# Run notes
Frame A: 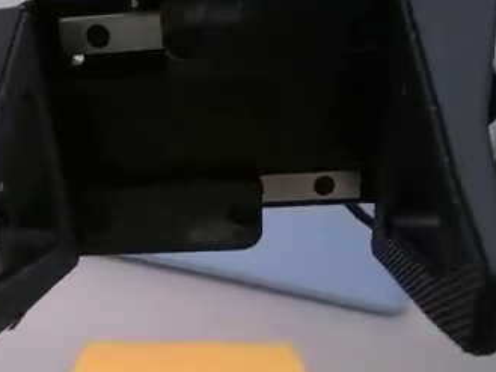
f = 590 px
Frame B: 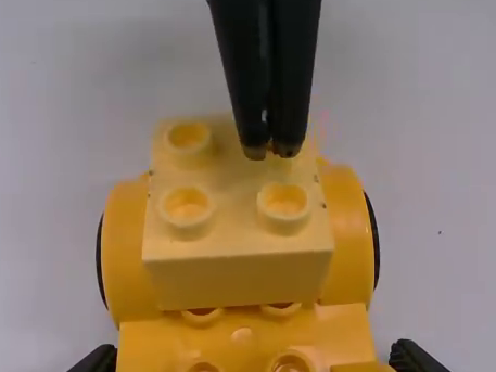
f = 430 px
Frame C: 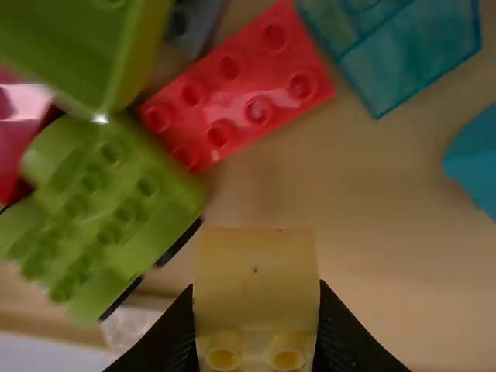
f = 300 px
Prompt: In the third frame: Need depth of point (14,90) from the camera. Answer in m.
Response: 0.092 m, roughly.

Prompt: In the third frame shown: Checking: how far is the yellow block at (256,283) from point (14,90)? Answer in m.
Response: Somewhere around 0.093 m.

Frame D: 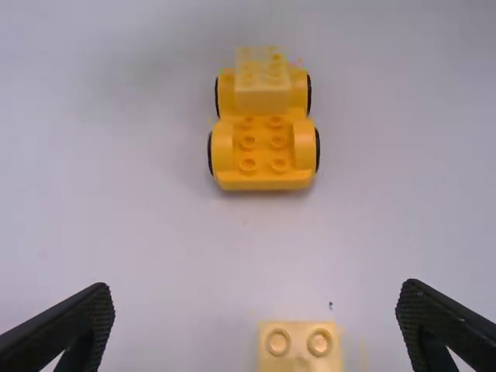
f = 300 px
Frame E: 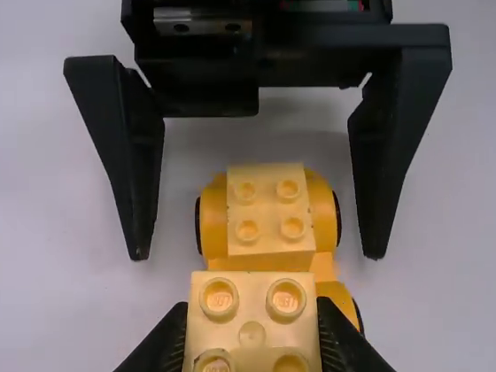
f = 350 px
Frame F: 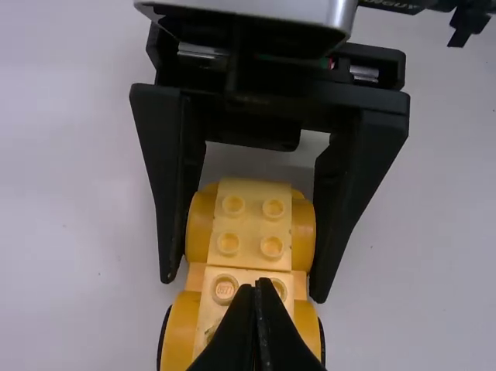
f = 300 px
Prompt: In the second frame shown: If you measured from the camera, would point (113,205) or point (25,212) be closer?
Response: Point (113,205).

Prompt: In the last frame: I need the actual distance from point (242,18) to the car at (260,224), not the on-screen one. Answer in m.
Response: Looks like 0.074 m.

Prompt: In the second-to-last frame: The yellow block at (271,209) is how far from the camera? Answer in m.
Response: 0.130 m.

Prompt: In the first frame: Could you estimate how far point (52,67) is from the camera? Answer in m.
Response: I'd estimate 0.148 m.

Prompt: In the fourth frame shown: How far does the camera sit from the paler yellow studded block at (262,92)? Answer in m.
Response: Maybe 0.171 m.

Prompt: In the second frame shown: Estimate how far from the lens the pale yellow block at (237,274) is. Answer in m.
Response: Around 0.072 m.

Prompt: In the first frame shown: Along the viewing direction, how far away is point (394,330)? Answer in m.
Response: Estimated at 0.540 m.

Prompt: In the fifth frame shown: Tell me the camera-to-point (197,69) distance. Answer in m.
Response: Approximately 0.146 m.

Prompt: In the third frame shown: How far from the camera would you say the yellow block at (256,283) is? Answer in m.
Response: It's roughly 0.076 m from the lens.

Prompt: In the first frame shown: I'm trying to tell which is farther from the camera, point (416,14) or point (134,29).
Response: Point (134,29) sits farther back.

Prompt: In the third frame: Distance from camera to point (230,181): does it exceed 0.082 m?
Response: Yes

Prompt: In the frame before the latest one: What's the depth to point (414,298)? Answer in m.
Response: 0.149 m.

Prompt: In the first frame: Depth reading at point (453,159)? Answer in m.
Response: Close to 0.095 m.

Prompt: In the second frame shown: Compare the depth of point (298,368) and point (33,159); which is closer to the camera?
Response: Point (298,368) sits closer.

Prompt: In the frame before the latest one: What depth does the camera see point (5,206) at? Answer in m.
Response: Its depth is about 0.180 m.

